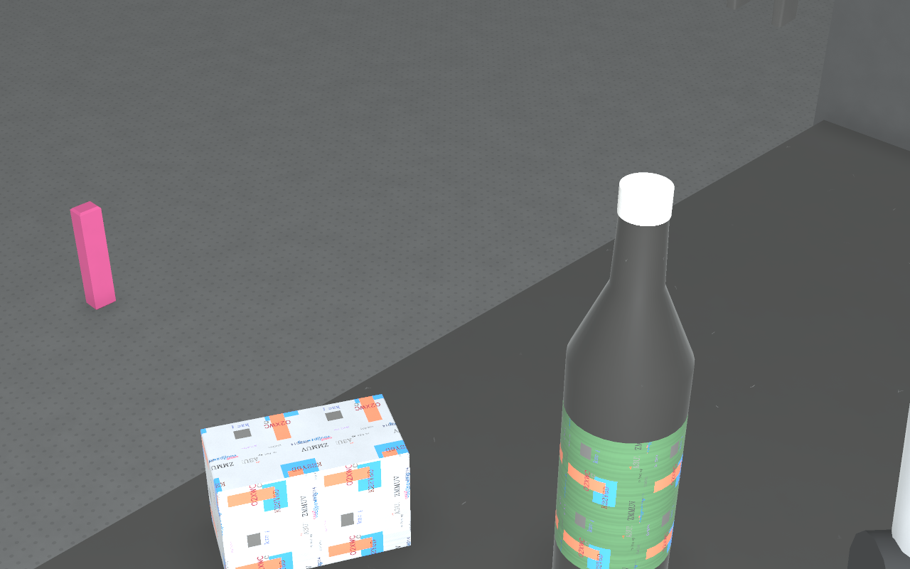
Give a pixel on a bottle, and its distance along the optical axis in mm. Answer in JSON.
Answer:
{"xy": [625, 401], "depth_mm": 754}

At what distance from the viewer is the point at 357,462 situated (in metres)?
0.855

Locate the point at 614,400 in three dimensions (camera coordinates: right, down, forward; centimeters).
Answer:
(9.2, 6.7, 75.5)

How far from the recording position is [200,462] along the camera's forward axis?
212.6cm

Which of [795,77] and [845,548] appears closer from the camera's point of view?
[845,548]

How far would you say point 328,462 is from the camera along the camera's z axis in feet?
2.803

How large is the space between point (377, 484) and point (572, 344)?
0.587 ft

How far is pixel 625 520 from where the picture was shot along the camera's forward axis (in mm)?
803

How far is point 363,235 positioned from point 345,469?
1887 millimetres

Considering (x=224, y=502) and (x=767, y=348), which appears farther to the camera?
(x=767, y=348)

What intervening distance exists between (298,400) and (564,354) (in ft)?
4.032

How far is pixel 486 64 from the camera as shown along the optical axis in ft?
11.344

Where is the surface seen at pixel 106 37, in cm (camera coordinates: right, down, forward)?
(-95.3, -67.5, 359.4)

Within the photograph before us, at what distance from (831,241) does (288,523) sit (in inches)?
25.20

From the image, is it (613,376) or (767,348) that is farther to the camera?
(767,348)

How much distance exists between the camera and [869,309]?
1.157 metres

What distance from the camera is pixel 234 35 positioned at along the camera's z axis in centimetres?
360.8

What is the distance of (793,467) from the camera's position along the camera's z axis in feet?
3.215
